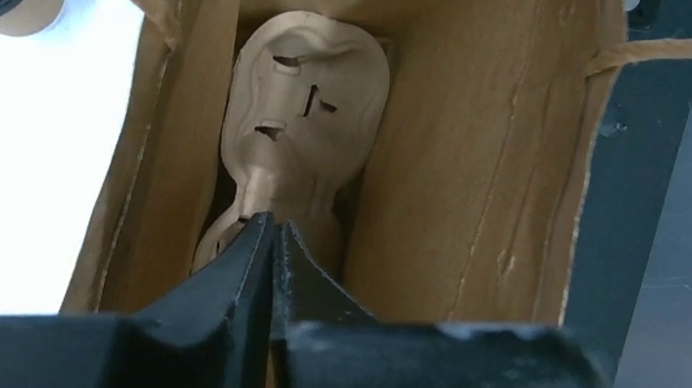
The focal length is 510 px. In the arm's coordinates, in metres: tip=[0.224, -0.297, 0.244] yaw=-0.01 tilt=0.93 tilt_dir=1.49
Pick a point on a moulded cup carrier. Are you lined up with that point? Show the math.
Moulded cup carrier: at (307, 106)
Going straight down, the gripper lands at: (260, 208)
Error right in the picture ≈ 0.026 m
Error up in the picture ≈ 0.059 m
Picture right, in the arm's axes = (cos(yaw), sin(yaw)) = (cos(-0.01), sin(-0.01)) = (1.000, -0.010)
Picture up, in the arm's axes = (-sin(yaw), cos(yaw)) = (0.010, 1.000)
Move = error right * picture right + error up * picture up = 0.026 * (1.000, -0.010) + 0.059 * (0.010, 1.000) = (0.027, 0.059) m
Goal = tip + move = (0.224, -0.297) + (0.027, 0.059) = (0.251, -0.238) m
Length of the move = sqrt(0.027^2 + 0.059^2) = 0.065 m
Lined up (within 0.02 m)? 0.065 >= 0.02, so no
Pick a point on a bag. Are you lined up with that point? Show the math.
Bag: at (488, 114)
Going straight down, the gripper lands at: (260, 208)
Error right in the picture ≈ 0.077 m
Error up in the picture ≈ 0.039 m
Picture right, in the arm's axes = (cos(yaw), sin(yaw)) = (cos(-0.01), sin(-0.01)) = (1.000, -0.010)
Picture up, in the arm's axes = (-sin(yaw), cos(yaw)) = (0.010, 1.000)
Move = error right * picture right + error up * picture up = 0.077 * (1.000, -0.010) + 0.039 * (0.010, 1.000) = (0.077, 0.038) m
Goal = tip + move = (0.224, -0.297) + (0.077, 0.038) = (0.301, -0.259) m
Length of the move = sqrt(0.077^2 + 0.038^2) = 0.086 m
Lined up (within 0.02 m)? 0.086 >= 0.02, so no
